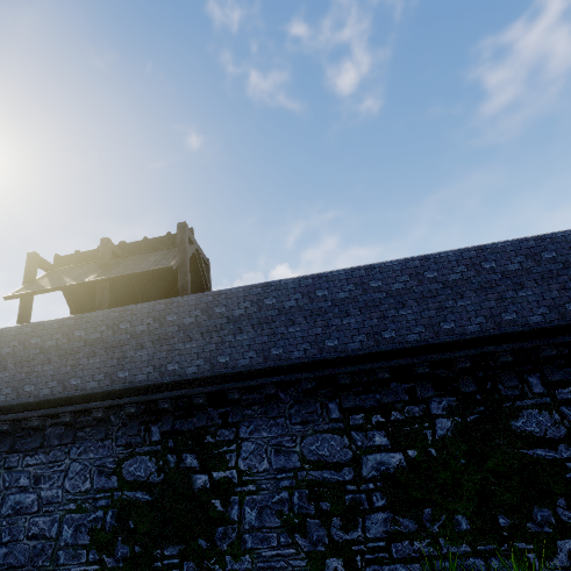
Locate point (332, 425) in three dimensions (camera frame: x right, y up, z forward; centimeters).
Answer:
(119, -368, 973)

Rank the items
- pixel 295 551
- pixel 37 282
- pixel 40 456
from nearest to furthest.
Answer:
pixel 295 551, pixel 40 456, pixel 37 282

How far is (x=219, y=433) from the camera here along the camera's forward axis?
989cm

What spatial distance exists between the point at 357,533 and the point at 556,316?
7.22 meters

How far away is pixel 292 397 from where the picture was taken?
1011cm

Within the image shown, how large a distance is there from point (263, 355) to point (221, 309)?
74.0 inches

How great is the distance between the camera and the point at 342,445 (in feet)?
31.2

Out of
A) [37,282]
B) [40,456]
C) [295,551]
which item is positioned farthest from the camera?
[37,282]

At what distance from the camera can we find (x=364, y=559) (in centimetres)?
847

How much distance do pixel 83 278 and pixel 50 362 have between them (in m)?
3.03

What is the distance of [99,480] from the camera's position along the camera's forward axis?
9.65 m

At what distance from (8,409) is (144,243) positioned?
737cm

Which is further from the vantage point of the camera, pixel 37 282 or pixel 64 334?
pixel 37 282

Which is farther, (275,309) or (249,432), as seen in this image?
(275,309)

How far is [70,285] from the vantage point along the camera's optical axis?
11.7 metres

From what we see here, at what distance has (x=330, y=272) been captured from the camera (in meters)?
11.0

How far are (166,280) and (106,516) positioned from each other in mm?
8529

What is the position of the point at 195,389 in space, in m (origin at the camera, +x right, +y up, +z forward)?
(-2.51, -2.89, 10.03)

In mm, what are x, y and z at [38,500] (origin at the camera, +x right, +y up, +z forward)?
(-6870, -6006, 9571)

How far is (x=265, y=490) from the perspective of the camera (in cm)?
922

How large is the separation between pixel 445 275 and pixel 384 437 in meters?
4.66

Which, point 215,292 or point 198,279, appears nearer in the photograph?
point 215,292

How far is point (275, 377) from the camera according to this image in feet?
32.8
